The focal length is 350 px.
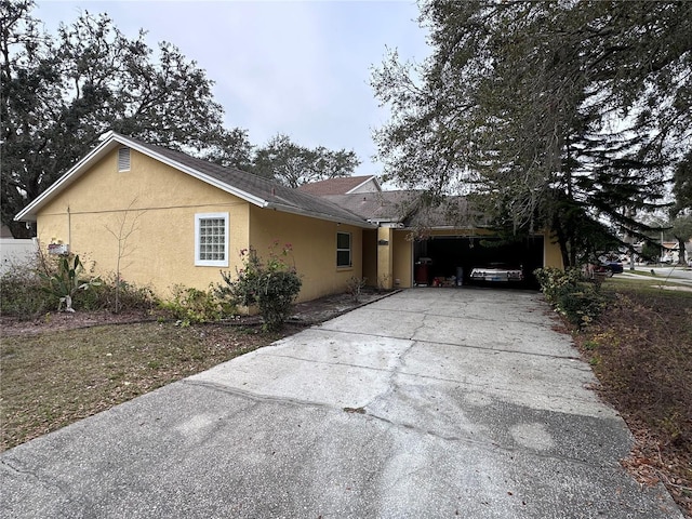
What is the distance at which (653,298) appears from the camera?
9.09 m

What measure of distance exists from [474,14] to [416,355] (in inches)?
221

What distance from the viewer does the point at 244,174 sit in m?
11.9

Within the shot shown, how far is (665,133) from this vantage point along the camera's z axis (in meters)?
8.45

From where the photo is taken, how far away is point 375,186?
2620 cm

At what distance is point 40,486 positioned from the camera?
240 cm

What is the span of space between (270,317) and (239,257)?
2.15 meters

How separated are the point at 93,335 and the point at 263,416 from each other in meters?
4.70

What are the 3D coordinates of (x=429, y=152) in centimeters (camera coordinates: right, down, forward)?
(200, -254, 845)

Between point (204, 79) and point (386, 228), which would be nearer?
point (386, 228)

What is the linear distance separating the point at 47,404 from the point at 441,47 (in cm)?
806

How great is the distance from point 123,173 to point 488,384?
1013 cm

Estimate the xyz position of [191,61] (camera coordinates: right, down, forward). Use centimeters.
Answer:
(-918, -1182, 2111)

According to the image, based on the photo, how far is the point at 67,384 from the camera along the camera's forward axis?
13.6 feet

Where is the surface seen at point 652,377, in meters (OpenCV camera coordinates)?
(2.90, 1.12, 3.35)

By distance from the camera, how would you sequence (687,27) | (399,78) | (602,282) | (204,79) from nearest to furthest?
(687,27), (399,78), (602,282), (204,79)

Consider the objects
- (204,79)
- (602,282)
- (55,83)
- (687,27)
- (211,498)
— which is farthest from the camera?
(204,79)

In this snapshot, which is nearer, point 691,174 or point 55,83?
point 691,174

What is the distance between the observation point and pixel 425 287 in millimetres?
14922

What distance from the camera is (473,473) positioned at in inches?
101

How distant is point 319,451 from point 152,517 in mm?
1174

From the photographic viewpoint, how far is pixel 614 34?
4957mm

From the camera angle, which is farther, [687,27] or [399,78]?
[399,78]
